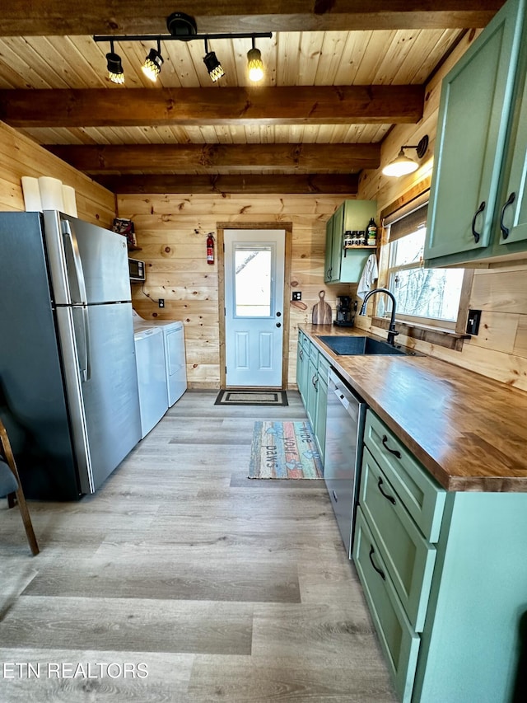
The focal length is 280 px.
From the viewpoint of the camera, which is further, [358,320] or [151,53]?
[358,320]

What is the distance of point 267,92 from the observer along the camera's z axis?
203cm

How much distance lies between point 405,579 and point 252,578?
2.67 ft

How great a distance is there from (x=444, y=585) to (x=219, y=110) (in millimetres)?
2848

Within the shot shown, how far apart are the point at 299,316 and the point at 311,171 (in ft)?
5.63

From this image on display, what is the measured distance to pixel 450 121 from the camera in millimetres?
1211

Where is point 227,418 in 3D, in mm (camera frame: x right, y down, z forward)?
(-399, 743, 3096)

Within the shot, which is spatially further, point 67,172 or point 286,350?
point 286,350

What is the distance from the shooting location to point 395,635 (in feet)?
2.97

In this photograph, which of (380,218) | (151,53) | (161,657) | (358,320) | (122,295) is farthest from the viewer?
(358,320)

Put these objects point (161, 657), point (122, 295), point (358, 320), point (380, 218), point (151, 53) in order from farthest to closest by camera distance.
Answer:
1. point (358, 320)
2. point (380, 218)
3. point (122, 295)
4. point (151, 53)
5. point (161, 657)

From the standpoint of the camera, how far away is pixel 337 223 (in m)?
3.00

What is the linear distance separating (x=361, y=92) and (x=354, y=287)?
1.95 m

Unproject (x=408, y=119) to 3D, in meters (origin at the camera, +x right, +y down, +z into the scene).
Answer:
(1.05, -1.68, 2.02)

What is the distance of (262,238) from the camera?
361 centimetres

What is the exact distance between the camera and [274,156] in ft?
9.44

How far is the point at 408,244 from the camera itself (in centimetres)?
229

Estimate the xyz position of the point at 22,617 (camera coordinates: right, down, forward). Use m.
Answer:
(-1.03, 1.14, 1.19)

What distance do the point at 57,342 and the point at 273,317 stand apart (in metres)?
2.56

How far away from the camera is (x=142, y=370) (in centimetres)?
258

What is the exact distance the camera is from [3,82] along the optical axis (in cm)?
201

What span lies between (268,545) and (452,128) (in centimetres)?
220

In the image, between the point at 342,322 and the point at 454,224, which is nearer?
the point at 454,224
